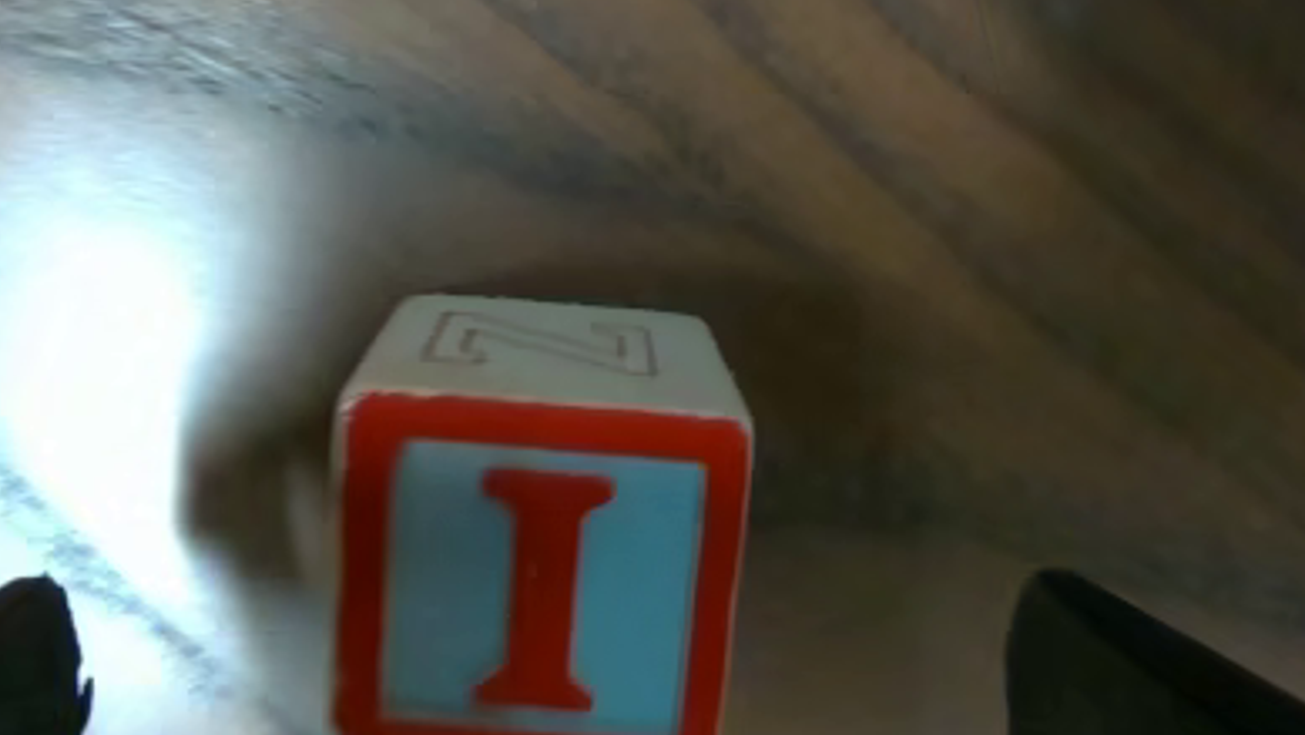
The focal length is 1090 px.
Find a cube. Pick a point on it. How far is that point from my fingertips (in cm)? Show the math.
Where the fingertips would meet: at (524, 663), depth ~ 9.5 cm
Cube: at (541, 417), depth ~ 8.0 cm
Forward = object depth - fingertip depth = 8.0 - 9.5 = -1.5 cm
Right of the fingertips ~ 0.1 cm
Down from the fingertips ~ -2.4 cm
Distance = sqrt(forward**2 + right**2 + down**2) = sqrt((-1.5)**2 + 0.1**2 + (-2.4)**2) = 2.8 cm
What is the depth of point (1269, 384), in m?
0.107
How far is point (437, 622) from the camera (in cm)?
8.2
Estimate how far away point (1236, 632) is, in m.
0.112
